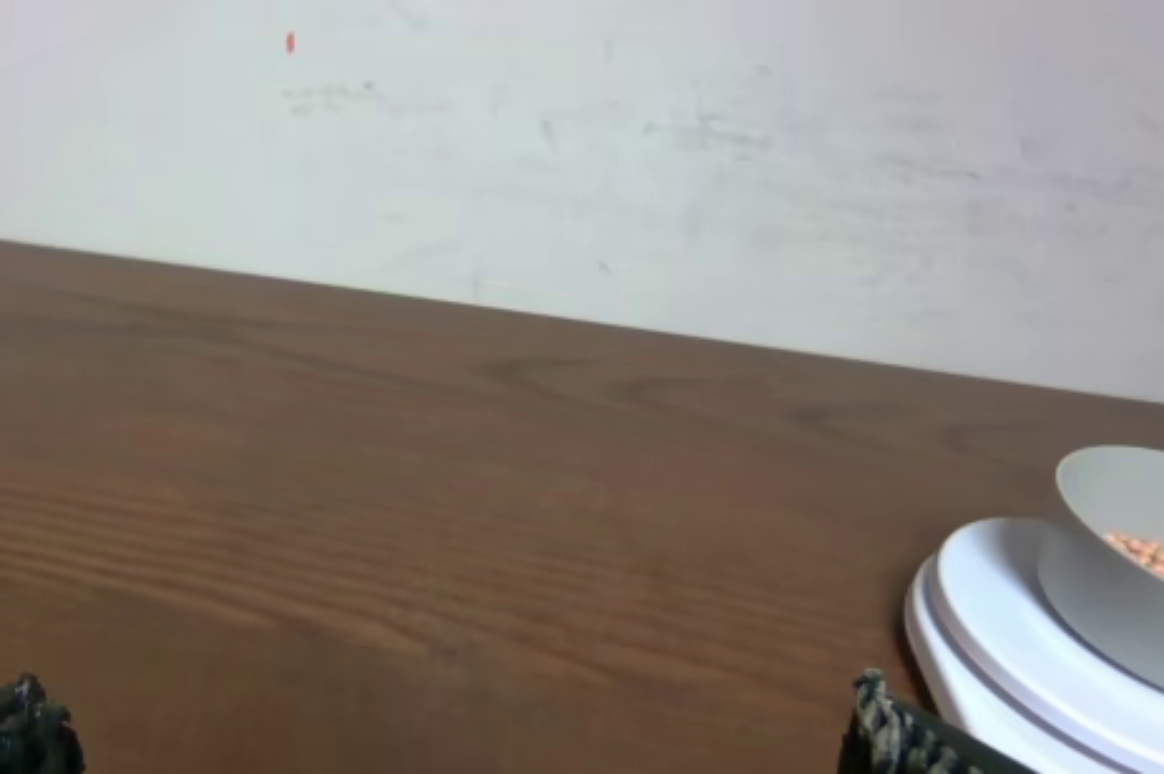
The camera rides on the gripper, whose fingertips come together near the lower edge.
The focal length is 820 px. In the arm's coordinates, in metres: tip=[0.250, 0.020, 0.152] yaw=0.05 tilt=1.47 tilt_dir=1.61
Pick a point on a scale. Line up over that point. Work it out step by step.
Scale: pixel (1152, 755)
Spot straight below the gripper: below the image
Error right in the image ≈ 0.247 m
Error up in the image ≈ 0.115 m
Image right, in the arm's axes = (cos(yaw), sin(yaw)) = (cos(0.05), sin(0.05)) = (0.999, 0.050)
Image up, in the arm's axes = (-sin(yaw), cos(yaw)) = (-0.050, 0.999)
Move = error right * image right + error up * image up = 0.247 * (0.999, 0.050) + 0.115 * (-0.050, 0.999) = (0.241, 0.127) m
New position = tip + move = (0.250, 0.020) + (0.241, 0.127) = (0.491, 0.147) m
Length of the move = sqrt(0.241^2 + 0.127^2) = 0.272 m
Lined up to begin with (within 0.02 m)? 0.272 >= 0.02, so no
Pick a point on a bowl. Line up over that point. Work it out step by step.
Bowl: pixel (1147, 493)
Spot straight below the gripper: below the image
Error right in the image ≈ 0.301 m
Error up in the image ≈ 0.220 m
Image right, in the arm's axes = (cos(yaw), sin(yaw)) = (cos(0.05), sin(0.05)) = (0.999, 0.050)
Image up, in the arm's axes = (-sin(yaw), cos(yaw)) = (-0.050, 0.999)
Move = error right * image right + error up * image up = 0.301 * (0.999, 0.050) + 0.220 * (-0.050, 0.999) = (0.290, 0.235) m
New position = tip + move = (0.250, 0.020) + (0.290, 0.235) = (0.540, 0.255) m
Length of the move = sqrt(0.290^2 + 0.235^2) = 0.373 m
Lined up to begin with (within 0.02 m)? 0.373 >= 0.02, so no
